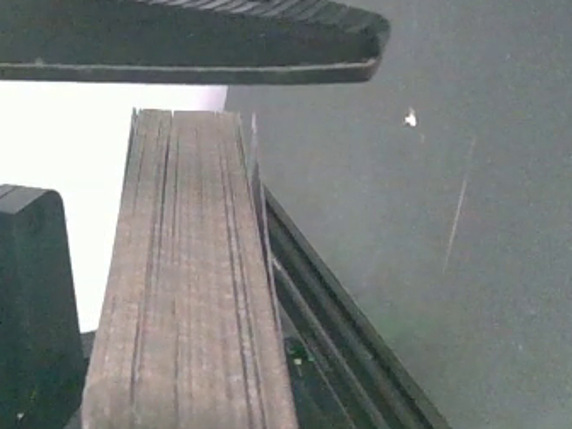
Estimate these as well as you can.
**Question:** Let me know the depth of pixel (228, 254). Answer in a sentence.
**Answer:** The depth is 7.2 cm.

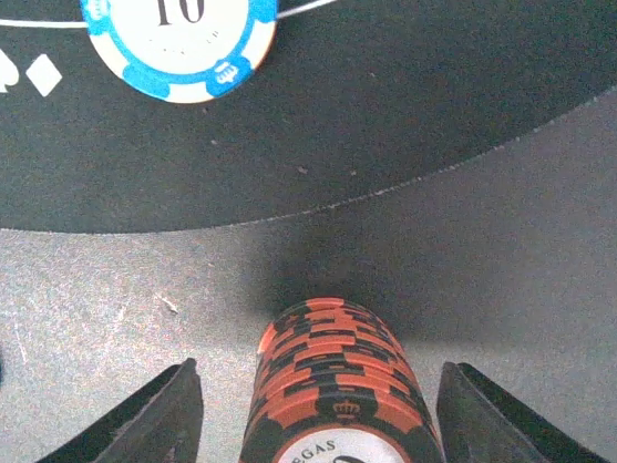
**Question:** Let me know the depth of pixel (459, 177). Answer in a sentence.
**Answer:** The depth is 11.0 cm.

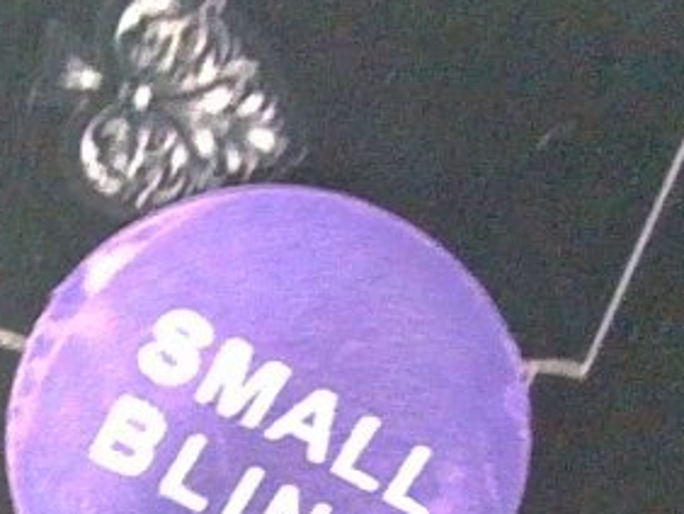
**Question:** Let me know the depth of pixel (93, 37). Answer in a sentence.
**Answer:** The depth is 8.1 cm.

